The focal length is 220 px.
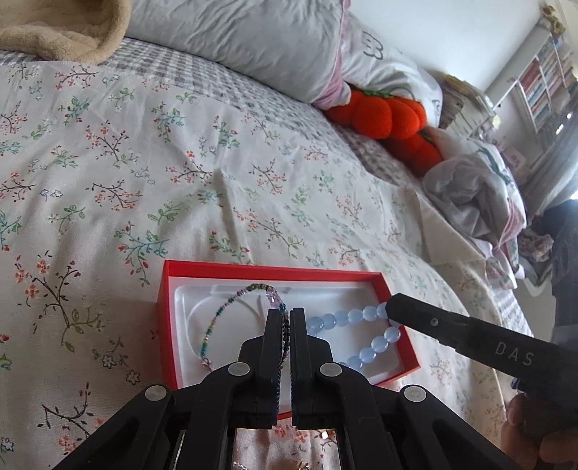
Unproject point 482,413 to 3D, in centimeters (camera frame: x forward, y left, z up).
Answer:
(24.6, -27.5, -24.2)

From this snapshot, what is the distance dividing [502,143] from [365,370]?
208.7cm

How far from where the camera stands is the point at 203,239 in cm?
22.5

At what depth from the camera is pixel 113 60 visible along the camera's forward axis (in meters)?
0.262

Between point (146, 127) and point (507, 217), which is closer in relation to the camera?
point (146, 127)

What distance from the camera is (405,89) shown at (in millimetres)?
718

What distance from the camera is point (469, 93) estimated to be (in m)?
0.889

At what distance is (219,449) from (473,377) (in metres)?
0.422

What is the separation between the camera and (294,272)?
0.593 ft

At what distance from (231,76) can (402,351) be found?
1.997 feet

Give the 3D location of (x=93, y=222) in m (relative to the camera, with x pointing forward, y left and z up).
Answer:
(0.170, 0.156, 0.017)

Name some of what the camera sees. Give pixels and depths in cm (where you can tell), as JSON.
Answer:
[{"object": "red box", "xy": [274, 269], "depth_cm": 17.1}, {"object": "thin beaded bracelet", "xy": [231, 314]}]

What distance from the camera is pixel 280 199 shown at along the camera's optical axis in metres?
0.359

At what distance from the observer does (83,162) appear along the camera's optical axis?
0.208 metres

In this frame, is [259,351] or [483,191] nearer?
[259,351]

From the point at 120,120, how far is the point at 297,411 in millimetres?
340

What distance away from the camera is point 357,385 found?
69 mm

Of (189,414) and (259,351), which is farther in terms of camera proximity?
(259,351)
